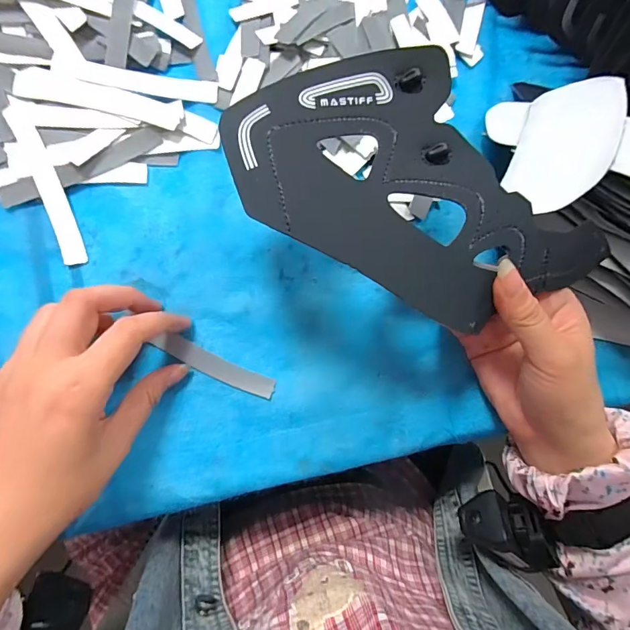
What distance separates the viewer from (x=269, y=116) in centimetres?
19.3

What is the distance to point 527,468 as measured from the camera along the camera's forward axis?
0.802 ft

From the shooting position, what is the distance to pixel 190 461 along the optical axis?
9.46 inches

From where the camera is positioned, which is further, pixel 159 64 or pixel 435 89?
pixel 159 64

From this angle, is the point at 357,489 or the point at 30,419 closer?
the point at 30,419

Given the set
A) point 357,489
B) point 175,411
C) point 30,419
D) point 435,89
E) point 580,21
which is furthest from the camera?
point 357,489

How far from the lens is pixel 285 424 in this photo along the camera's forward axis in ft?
0.817

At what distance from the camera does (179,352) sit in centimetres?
24.6

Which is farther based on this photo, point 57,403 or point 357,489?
point 357,489

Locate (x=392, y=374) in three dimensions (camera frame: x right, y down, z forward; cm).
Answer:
(5.3, 4.1, 26.0)

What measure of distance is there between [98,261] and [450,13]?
1.023ft

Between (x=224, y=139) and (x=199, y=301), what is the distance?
0.104 metres

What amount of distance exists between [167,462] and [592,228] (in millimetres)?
282

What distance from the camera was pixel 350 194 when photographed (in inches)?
7.32

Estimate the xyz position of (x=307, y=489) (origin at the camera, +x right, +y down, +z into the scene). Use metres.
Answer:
(-0.007, 0.169, 0.371)

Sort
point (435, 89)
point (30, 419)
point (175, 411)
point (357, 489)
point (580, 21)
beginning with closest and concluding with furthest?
point (30, 419), point (435, 89), point (175, 411), point (580, 21), point (357, 489)

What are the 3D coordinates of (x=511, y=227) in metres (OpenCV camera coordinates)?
(0.101, -0.045, 0.197)

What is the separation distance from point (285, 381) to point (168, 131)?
0.601 ft

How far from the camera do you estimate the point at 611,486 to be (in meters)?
0.215

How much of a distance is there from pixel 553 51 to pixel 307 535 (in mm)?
429

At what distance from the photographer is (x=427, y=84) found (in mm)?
200

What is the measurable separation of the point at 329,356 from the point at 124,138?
0.645 feet

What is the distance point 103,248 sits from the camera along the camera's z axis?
0.249 metres
